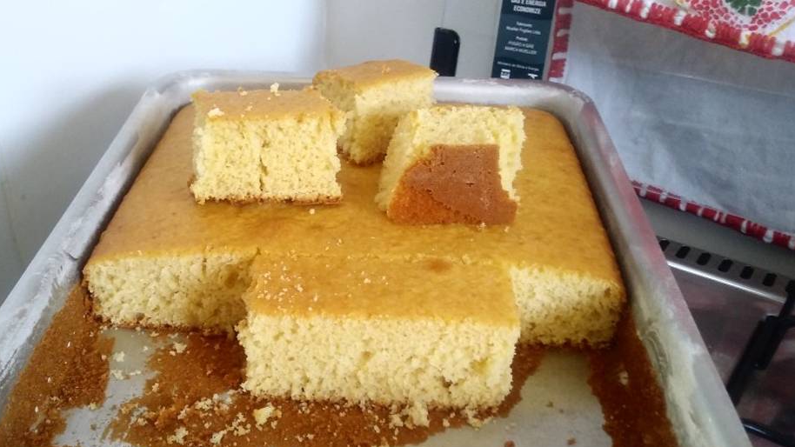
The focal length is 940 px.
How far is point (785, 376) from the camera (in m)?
0.468
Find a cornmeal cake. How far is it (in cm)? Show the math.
Location: (225, 249)
Endpoints: (96, 249), (610, 249)
Span in the image = 610 - 96 = 514 px
Actual span ≈ 24.7 cm
Depth = focal length × actual span / span in the image = 940 × 24.7 / 514 = 45.2 cm
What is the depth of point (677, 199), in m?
0.554
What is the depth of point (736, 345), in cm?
48.7
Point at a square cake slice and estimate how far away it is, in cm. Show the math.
Location: (380, 332)
Endpoints: (240, 323), (517, 338)
Span in the image = √((517 - 240)² + (338 - 323)²) = 277 px
Actual span ≈ 12.1 cm
Depth = focal length × actual span / span in the image = 940 × 12.1 / 277 = 41.1 cm
